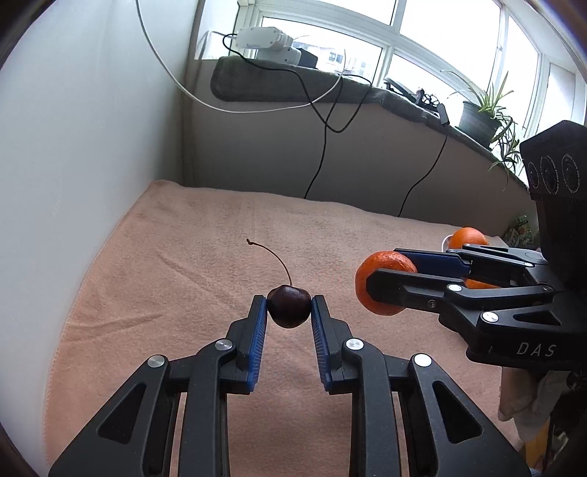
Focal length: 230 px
Q1. The surface at 399,146 or the surface at 355,259: which one is nearer the camera?
(1) the surface at 355,259
(2) the surface at 399,146
A1. 1

Q2. depth of the surface at 176,280
(1) 343 mm
(2) 181 mm
(3) 95 mm
A2. 2

Q3. How far back from the lens is the surface at 191,112?
(1) 337 mm
(2) 474 mm
A3. 1

